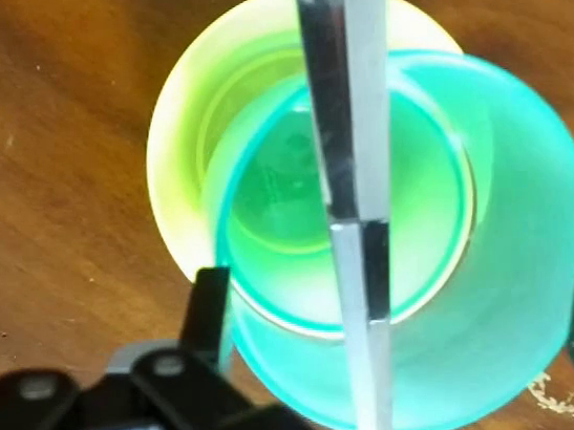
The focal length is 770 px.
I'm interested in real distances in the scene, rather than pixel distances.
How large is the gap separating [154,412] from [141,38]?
205mm

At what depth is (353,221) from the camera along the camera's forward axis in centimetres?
14.5

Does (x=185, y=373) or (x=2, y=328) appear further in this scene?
(x=2, y=328)

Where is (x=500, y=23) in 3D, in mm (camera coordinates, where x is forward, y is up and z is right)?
(314, 77, 86)

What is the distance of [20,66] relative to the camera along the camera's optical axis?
28.2cm

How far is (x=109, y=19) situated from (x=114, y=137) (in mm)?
44

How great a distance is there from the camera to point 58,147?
0.950ft

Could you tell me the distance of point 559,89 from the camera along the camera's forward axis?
1.060 feet

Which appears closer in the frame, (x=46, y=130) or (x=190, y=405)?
(x=190, y=405)

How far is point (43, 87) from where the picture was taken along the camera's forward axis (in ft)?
0.936

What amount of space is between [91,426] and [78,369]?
7.99 inches

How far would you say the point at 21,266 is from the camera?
29.4cm

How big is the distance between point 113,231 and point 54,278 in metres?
0.030

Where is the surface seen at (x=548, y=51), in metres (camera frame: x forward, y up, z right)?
(0.320, 0.067, 0.107)

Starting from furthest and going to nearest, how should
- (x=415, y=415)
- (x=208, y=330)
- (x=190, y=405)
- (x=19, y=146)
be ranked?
(x=19, y=146), (x=415, y=415), (x=208, y=330), (x=190, y=405)

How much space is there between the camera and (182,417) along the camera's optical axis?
0.105 meters

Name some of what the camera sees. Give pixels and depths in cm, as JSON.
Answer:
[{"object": "fork", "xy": [358, 224], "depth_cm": 14.5}]

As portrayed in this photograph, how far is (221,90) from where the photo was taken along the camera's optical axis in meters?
0.272
